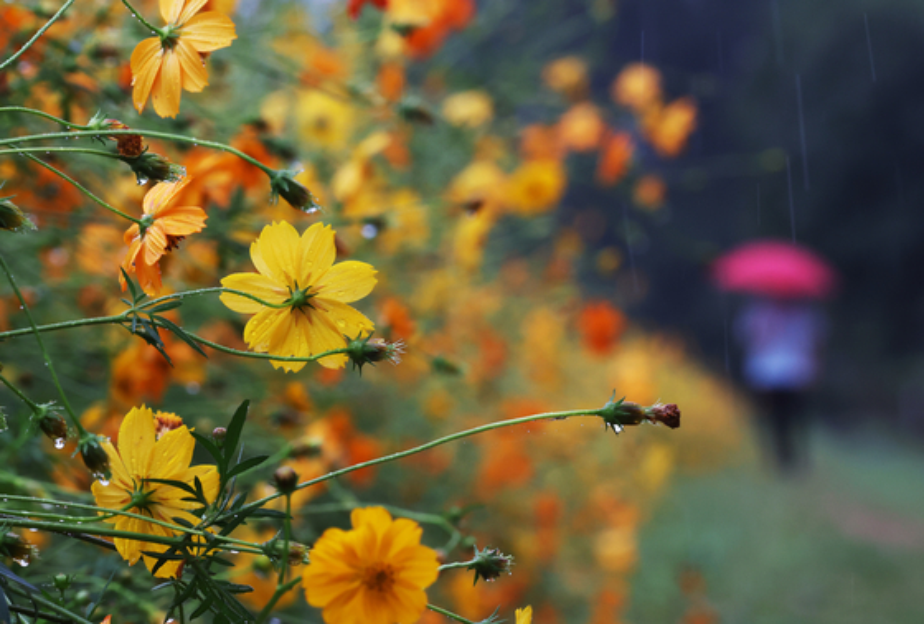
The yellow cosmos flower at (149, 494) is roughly 49 mm across.
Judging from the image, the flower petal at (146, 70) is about 25 mm long.
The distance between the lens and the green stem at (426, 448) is 299 mm.
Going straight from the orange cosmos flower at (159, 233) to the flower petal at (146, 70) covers 60 mm.
